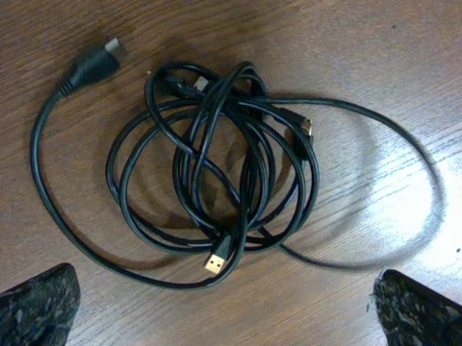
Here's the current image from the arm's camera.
Q: Tell me whether the small plug at (97, 62) is above or below the gripper axis in the wrist view, and how far. Measure in centimetres.
A: up 4.7
Q: To grab the small plug at (97, 62), do I steer left or right?
A: left
Q: What is the forward (approach-axis) distance from the jaw tips to the small plug at (97, 62), in centimetres? Leave out the unit.
A: 15.0
